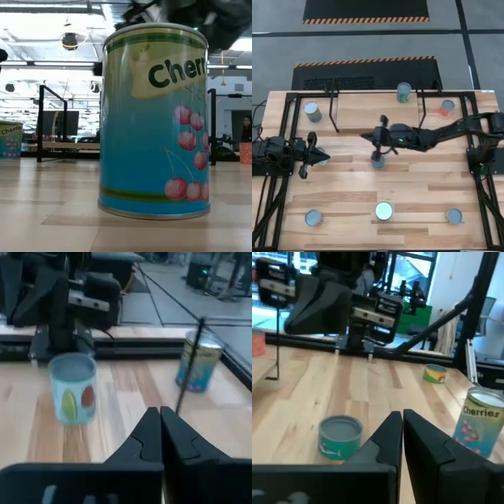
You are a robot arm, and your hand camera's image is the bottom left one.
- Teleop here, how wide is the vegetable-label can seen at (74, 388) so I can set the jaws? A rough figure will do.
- 61 mm
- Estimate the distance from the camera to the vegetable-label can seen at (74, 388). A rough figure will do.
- 304 mm
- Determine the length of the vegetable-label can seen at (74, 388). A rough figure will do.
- 106 mm
